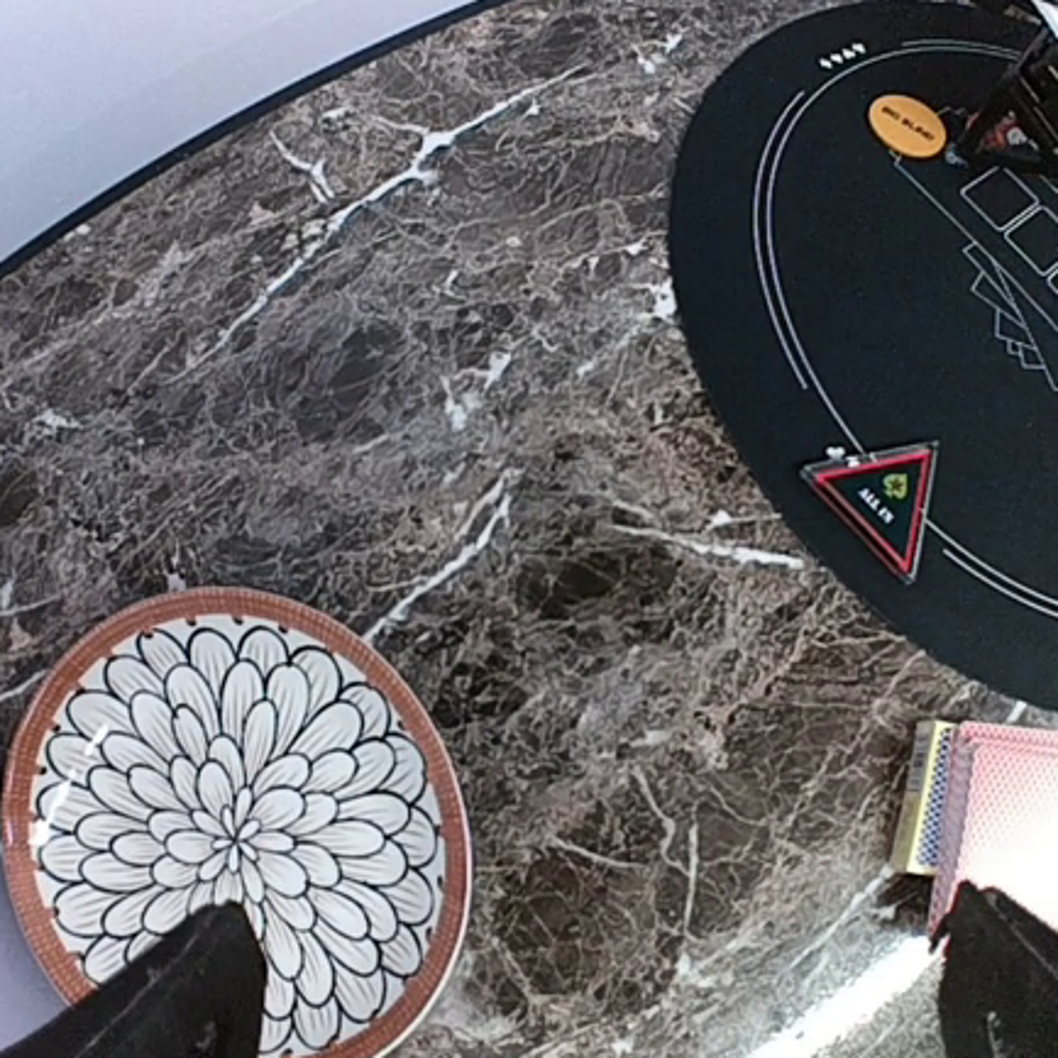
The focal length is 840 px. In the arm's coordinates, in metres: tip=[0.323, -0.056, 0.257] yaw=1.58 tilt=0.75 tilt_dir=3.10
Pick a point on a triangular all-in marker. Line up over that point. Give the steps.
Triangular all-in marker: at (878, 489)
Where the gripper would land: (573, 843)
Offset right in the image ≈ 0.141 m
Offset up in the image ≈ 0.150 m
Image right, in the arm's axes = (cos(yaw), sin(yaw)) = (cos(1.58), sin(1.58)) = (-0.009, 1.000)
Image up, in the arm's axes = (-sin(yaw), cos(yaw)) = (-1.000, -0.009)
Move = offset right × image right + offset up × image up = 0.141 × (-0.009, 1.000) + 0.150 × (-1.000, -0.009) = (-0.151, 0.140) m
Goal = tip + move = (0.323, -0.056) + (-0.151, 0.140) = (0.172, 0.084) m
Distance to move = √((-0.151)² + 0.140²) = 0.206 m
Lined up before the move (within 0.02 m)? 0.206 ≥ 0.02, so no
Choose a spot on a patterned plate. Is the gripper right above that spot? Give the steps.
Patterned plate: at (221, 751)
Where the gripper would land: (573, 843)
Offset right in the image ≈ -0.148 m
Offset up in the image ≈ 0.034 m
Image right, in the arm's axes = (cos(yaw), sin(yaw)) = (cos(1.58), sin(1.58)) = (-0.009, 1.000)
Image up, in the arm's axes = (-sin(yaw), cos(yaw)) = (-1.000, -0.009)
Move = offset right × image right + offset up × image up = -0.148 × (-0.009, 1.000) + 0.034 × (-1.000, -0.009) = (-0.033, -0.148) m
Goal = tip + move = (0.323, -0.056) + (-0.033, -0.148) = (0.290, -0.204) m
Distance to move = √((-0.033)² + (-0.148)²) = 0.152 m
Lined up (within 0.02 m)? 0.152 ≥ 0.02, so no
